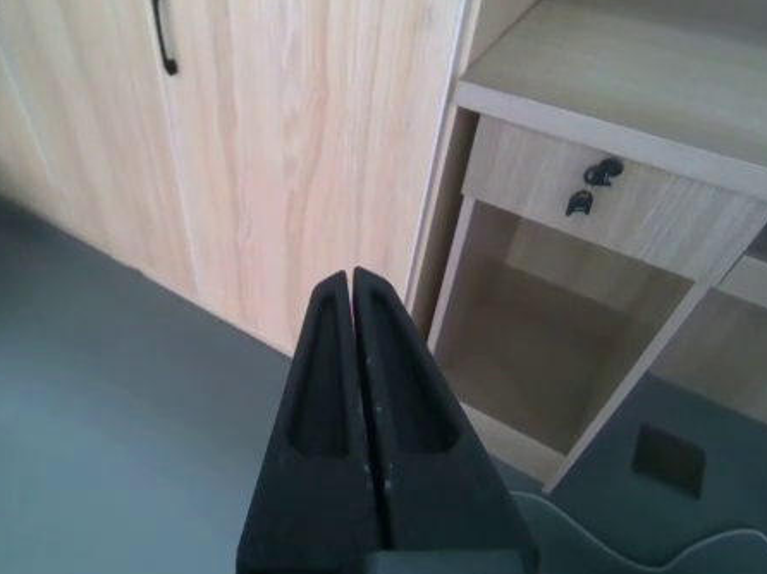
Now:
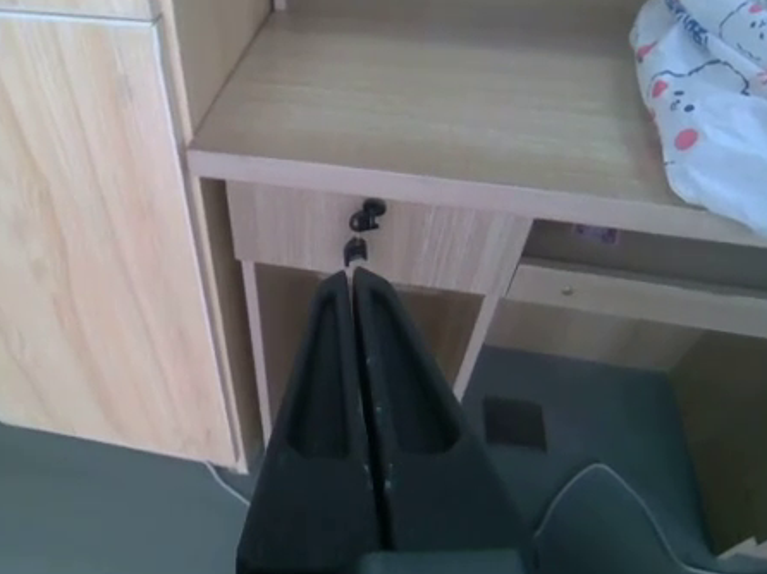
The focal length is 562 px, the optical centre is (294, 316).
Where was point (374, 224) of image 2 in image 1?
[606, 181]
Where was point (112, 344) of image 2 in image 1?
[322, 250]
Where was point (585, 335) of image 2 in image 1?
out of view
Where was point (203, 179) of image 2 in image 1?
[461, 110]
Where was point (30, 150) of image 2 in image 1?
[326, 58]
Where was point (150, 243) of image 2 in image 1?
[393, 160]
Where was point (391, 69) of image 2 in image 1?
[662, 51]
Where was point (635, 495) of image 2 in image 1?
out of view
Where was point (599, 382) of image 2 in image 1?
out of view
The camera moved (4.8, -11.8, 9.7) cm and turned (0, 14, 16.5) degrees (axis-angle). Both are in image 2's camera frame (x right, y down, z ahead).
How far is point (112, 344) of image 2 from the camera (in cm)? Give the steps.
Match in image 1: (322, 250)
Lens distortion: small
With the camera's turn undone = (322, 250) rotated by (0, -14, -16.5) degrees = (165, 263)
Shift in y = 263 - 344 = -81 px
Pixels from centre = 263 - 316 = -53 px
Depth = (focal length × move down - pixels from centre × move ahead) / shift = (562 × (-11.8) - (-53) × 9.7) / (-81) = (-6631.6 - (-514.1)) / (-81) = -6117.5 / (-81) = 75.5 cm
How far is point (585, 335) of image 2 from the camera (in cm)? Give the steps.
Match in image 1: out of view, so can't triangulate
Estimated depth ≈ 119.4 cm
